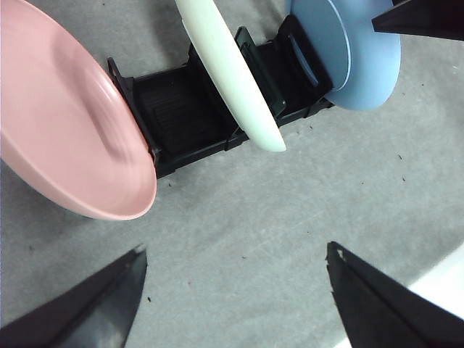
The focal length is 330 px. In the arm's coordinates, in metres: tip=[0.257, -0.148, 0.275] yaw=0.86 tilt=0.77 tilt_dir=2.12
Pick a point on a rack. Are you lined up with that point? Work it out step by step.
Rack: at (185, 117)
Going straight down, the gripper lands at: (169, 285)
Offset right in the picture ~ 0.004 m
Offset up in the picture ~ 0.196 m
Picture right, in the arm's axes = (cos(yaw), sin(yaw)) = (cos(0.86), sin(0.86)) = (0.652, 0.758)
Picture up, in the arm's axes = (-sin(yaw), cos(yaw)) = (-0.758, 0.652)
Move = offset right * picture right + offset up * picture up = 0.004 * (0.652, 0.758) + 0.196 * (-0.758, 0.652) = (-0.146, 0.131) m
Goal = tip + move = (0.257, -0.148) + (-0.146, 0.131) = (0.111, -0.017) m
Length of the move = sqrt((-0.146)**2 + 0.131**2) = 0.196 m
Lined up (within 0.02 m)? 0.196 >= 0.02, so no
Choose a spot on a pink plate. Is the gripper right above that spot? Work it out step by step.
Pink plate: at (69, 119)
Going straight down, the gripper lands at: (169, 285)
Offset right in the picture ~ -0.109 m
Offset up in the picture ~ 0.141 m
Picture right, in the arm's axes = (cos(yaw), sin(yaw)) = (cos(0.86), sin(0.86)) = (0.652, 0.758)
Picture up, in the arm's axes = (-sin(yaw), cos(yaw)) = (-0.758, 0.652)
Move = offset right * picture right + offset up * picture up = -0.109 * (0.652, 0.758) + 0.141 * (-0.758, 0.652) = (-0.178, 0.009) m
Goal = tip + move = (0.257, -0.148) + (-0.178, 0.009) = (0.079, -0.139) m
Length of the move = sqrt((-0.178)**2 + 0.009**2) = 0.178 m
Lined up (within 0.02 m)? 0.178 >= 0.02, so no
